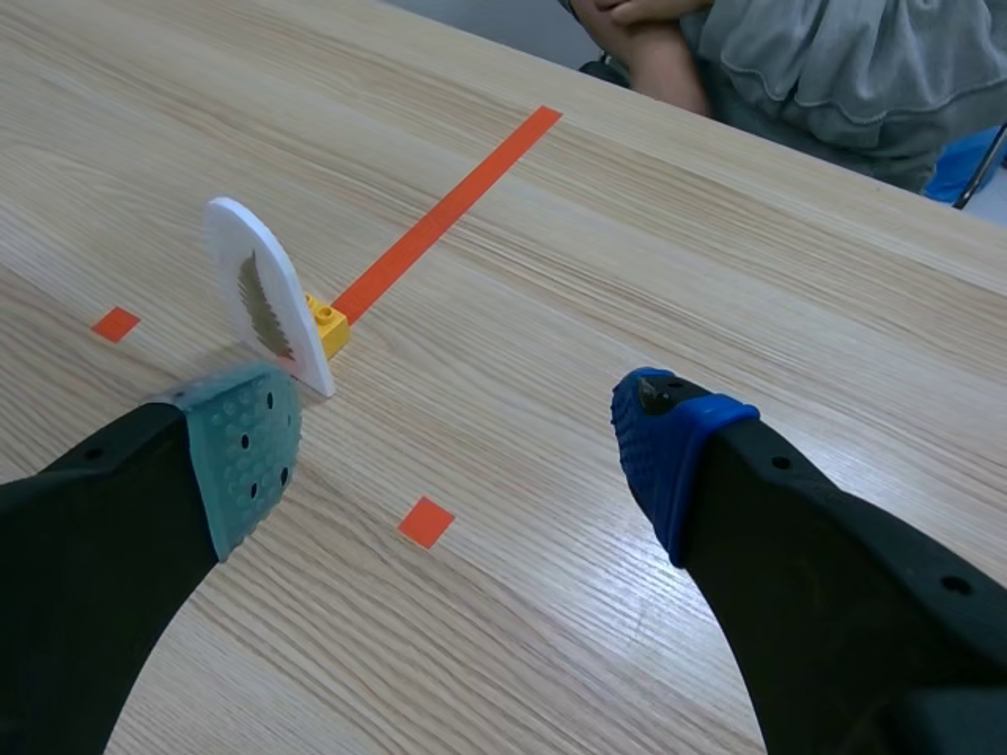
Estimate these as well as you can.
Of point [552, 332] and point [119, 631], point [552, 332] is lower.
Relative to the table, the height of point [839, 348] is 0 mm.
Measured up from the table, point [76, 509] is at 208 mm.
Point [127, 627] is 188 mm above the table.
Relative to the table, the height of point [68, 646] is 197 mm.
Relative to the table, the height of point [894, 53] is 34 mm.
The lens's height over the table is 284 mm.
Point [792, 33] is 22 mm above the table.
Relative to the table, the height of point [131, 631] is 186 mm.
